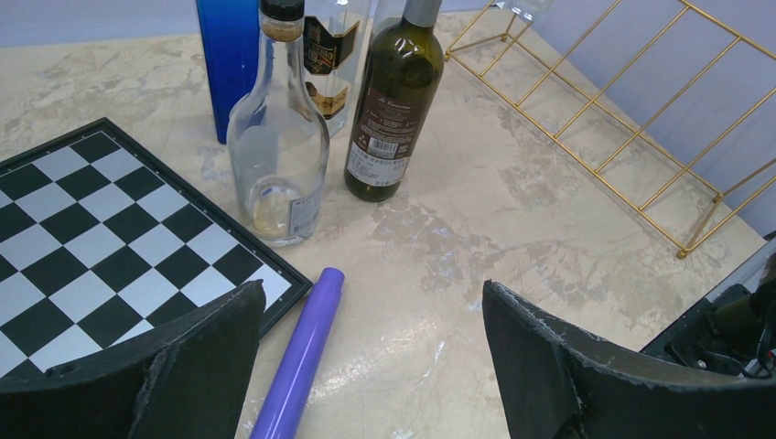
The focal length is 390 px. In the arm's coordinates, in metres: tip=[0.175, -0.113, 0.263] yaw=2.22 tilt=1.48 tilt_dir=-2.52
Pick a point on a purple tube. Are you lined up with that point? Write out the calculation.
Purple tube: pixel (284, 402)
Spot straight below the gripper: (318, 414)
Error right in the image: about -0.030 m
Error up in the image: about 0.002 m
Image right, in the arm's axes = (cos(yaw), sin(yaw)) = (cos(2.22), sin(2.22)) = (-0.605, 0.797)
Image up, in the arm's axes = (-sin(yaw), cos(yaw)) = (-0.797, -0.605)
Move = error right * image right + error up * image up = -0.030 * (-0.605, 0.797) + 0.002 * (-0.797, -0.605) = (0.017, -0.025) m
Target = tip + move = (0.175, -0.113) + (0.017, -0.025) = (0.192, -0.138) m
Distance to move = sqrt(0.017^2 + (-0.025)^2) = 0.030 m
Lined up (within 0.02 m)? 0.030 >= 0.02, so no
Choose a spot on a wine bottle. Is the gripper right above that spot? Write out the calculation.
Wine bottle: pixel (405, 63)
Spot straight below the gripper: (318, 414)
Error right in the image: about 0.033 m
Error up in the image: about 0.250 m
Image right, in the arm's axes = (cos(yaw), sin(yaw)) = (cos(2.22), sin(2.22)) = (-0.605, 0.797)
Image up, in the arm's axes = (-sin(yaw), cos(yaw)) = (-0.797, -0.605)
Move = error right * image right + error up * image up = 0.033 * (-0.605, 0.797) + 0.250 * (-0.797, -0.605) = (-0.219, -0.125) m
Target = tip + move = (0.175, -0.113) + (-0.219, -0.125) = (-0.044, -0.238) m
Distance to move = sqrt((-0.219)^2 + (-0.125)^2) = 0.252 m
Lined up (within 0.02 m)? 0.252 >= 0.02, so no
